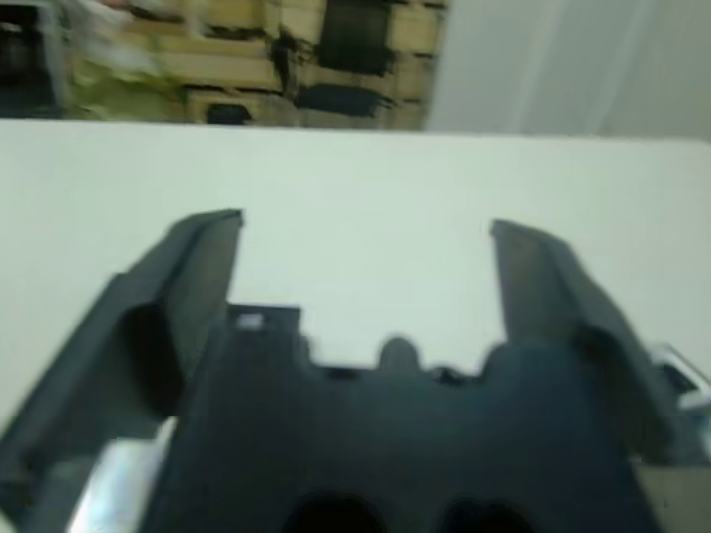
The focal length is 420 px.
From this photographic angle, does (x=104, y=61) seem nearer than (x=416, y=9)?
Yes

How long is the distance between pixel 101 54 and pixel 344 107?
1210mm

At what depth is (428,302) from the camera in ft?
1.121

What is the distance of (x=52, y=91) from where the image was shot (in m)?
3.094

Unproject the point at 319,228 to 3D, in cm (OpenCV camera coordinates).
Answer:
(-3.6, -3.8, 42.5)

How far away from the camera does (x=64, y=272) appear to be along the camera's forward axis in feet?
1.091

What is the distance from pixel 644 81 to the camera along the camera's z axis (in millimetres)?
2592

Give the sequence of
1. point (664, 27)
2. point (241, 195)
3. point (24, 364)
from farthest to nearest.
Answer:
point (664, 27) > point (241, 195) > point (24, 364)

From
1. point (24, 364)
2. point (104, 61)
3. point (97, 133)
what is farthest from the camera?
point (104, 61)

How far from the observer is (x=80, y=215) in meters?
0.406

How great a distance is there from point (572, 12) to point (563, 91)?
1.543 feet

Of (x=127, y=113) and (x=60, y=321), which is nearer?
(x=60, y=321)

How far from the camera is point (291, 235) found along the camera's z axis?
0.408 metres

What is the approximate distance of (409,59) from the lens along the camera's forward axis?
2.756 metres

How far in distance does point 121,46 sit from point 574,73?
2.675m

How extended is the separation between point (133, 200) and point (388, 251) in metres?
0.271

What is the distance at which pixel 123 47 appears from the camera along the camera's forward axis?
82.30 inches

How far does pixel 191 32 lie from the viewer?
8.288ft

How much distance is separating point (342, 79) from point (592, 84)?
1658 mm

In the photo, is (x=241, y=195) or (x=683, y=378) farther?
(x=241, y=195)

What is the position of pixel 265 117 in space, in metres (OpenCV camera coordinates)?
(-0.577, -0.959, 2.700)

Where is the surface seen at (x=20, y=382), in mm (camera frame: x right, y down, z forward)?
(-192, 67, 245)

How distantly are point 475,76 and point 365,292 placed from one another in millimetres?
2781
